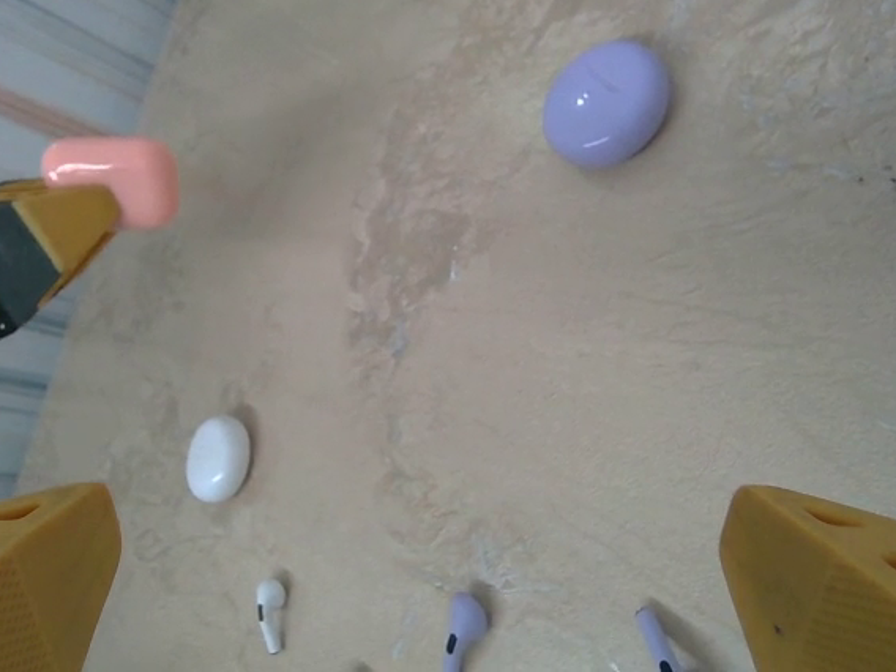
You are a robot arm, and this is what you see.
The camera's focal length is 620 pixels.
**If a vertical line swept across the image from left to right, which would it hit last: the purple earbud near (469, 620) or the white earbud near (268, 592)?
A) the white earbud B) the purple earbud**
B

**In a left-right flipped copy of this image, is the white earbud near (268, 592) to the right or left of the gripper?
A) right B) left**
A

